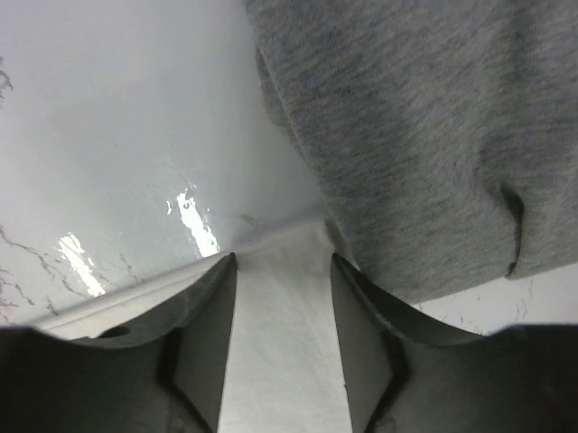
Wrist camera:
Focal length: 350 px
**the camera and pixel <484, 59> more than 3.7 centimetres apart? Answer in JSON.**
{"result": true}

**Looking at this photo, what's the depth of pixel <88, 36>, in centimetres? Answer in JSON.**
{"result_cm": 12.9}

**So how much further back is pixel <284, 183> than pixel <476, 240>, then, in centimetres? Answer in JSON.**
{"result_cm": 2.9}

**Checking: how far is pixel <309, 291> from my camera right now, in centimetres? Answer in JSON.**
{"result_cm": 16.2}

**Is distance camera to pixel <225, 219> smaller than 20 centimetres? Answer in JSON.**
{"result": true}

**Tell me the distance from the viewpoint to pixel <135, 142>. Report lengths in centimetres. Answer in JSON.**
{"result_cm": 14.1}

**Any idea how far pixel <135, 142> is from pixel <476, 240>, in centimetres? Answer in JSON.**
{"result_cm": 13.1}

